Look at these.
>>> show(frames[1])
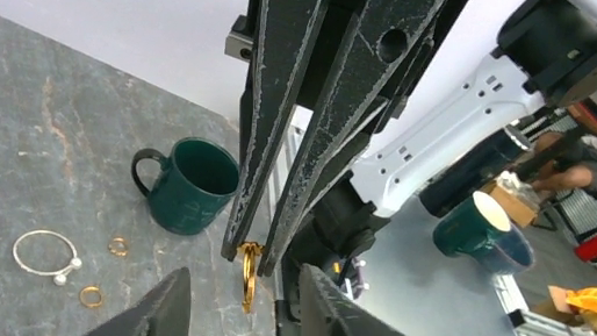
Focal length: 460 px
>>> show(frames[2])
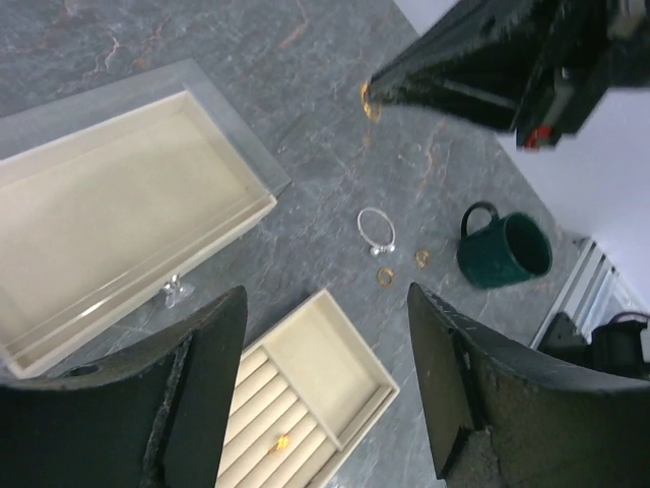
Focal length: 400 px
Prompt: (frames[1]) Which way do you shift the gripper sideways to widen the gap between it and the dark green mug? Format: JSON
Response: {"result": "right"}

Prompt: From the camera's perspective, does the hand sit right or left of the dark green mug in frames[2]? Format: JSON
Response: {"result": "left"}

